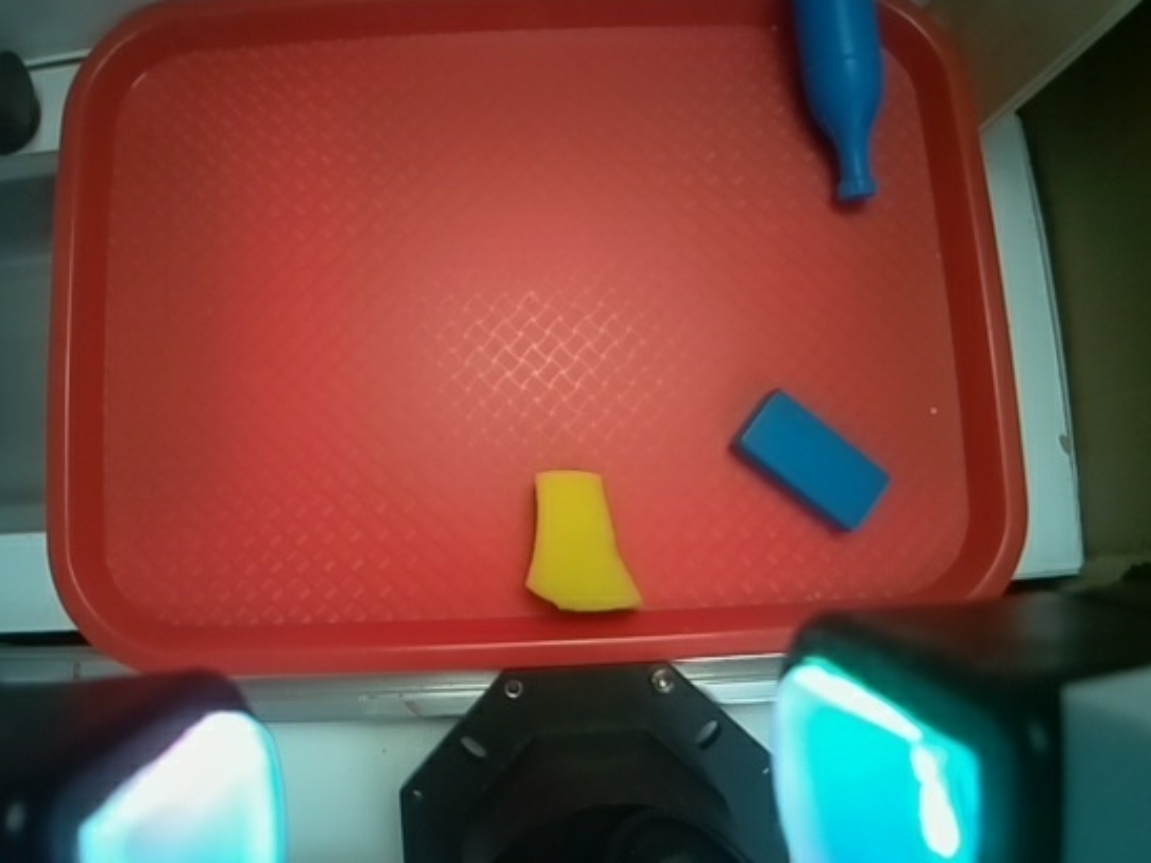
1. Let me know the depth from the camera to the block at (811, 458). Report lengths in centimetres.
roughly 30.2 centimetres
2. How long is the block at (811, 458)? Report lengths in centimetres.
roughly 6.8 centimetres
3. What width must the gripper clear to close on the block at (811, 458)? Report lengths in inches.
roughly 1.3 inches
